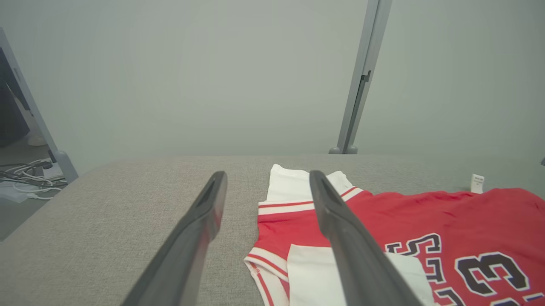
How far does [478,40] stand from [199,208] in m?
0.940

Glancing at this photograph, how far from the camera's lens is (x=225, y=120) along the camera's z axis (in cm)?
67.2

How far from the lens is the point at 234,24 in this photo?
0.547 metres

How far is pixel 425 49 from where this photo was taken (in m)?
0.620

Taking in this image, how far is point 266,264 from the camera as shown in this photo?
21.5cm

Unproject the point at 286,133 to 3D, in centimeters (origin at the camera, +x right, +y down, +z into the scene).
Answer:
(4.7, -9.7, 71.3)

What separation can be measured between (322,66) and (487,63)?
0.555 metres

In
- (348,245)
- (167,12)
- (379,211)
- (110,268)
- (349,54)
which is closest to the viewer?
(348,245)

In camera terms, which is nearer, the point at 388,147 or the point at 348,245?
the point at 348,245

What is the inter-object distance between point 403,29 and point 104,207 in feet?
2.719

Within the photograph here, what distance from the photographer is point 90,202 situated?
302 millimetres

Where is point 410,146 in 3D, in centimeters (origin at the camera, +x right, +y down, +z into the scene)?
(52.7, -5.6, 78.9)

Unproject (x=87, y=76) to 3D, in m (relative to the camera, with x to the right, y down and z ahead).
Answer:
(-0.525, -0.242, 0.566)

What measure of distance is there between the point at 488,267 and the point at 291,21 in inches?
24.83

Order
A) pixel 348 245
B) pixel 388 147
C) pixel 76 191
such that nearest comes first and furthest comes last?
pixel 348 245
pixel 76 191
pixel 388 147

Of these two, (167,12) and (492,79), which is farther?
(492,79)

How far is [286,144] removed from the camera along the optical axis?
2.407ft

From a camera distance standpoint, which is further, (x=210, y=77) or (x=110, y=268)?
(x=210, y=77)

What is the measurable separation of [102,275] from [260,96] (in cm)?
56.2

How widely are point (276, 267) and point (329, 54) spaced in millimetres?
601

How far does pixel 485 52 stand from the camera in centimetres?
62.7

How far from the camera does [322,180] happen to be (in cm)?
9.8

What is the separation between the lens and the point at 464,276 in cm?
20.6
